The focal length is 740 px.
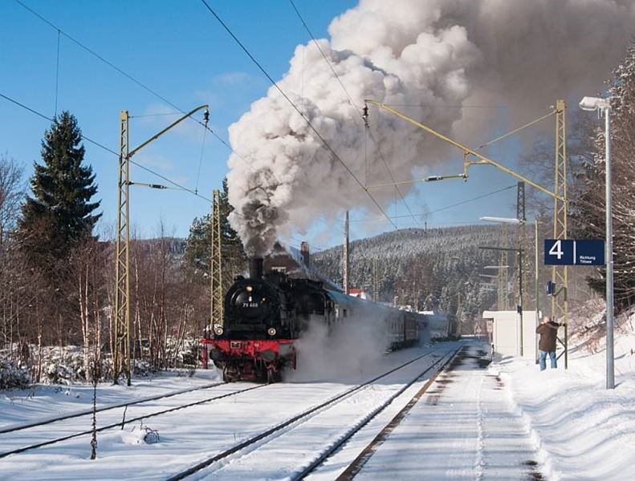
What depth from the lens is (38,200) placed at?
37125 mm

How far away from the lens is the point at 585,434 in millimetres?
9930

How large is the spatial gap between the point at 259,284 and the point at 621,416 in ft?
39.4

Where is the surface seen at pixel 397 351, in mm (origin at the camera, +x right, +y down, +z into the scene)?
(4960, 6870, 45500)

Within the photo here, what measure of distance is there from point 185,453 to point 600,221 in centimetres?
2230

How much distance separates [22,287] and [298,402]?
14.4 m

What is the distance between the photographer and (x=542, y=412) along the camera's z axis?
13195 mm

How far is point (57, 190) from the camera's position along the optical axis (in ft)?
123

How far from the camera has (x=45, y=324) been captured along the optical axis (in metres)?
27.9

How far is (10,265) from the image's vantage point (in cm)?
2577

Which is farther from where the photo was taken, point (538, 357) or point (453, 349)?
point (453, 349)

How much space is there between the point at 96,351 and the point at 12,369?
4441 mm

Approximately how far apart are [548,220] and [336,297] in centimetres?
2456

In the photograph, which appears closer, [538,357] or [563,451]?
[563,451]

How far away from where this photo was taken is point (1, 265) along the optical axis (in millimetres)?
24016

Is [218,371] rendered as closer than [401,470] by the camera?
No

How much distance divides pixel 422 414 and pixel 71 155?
30.4 m

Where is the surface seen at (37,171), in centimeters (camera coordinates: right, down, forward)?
(-1424, -353, 3744)

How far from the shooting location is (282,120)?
22.0 m

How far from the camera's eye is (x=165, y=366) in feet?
85.4

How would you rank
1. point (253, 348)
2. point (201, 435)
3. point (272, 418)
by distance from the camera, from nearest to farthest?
point (201, 435) → point (272, 418) → point (253, 348)

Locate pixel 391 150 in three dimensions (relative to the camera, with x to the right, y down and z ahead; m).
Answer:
(2.45, -3.00, 24.42)

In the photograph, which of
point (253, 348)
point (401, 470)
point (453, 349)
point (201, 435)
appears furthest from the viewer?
point (453, 349)
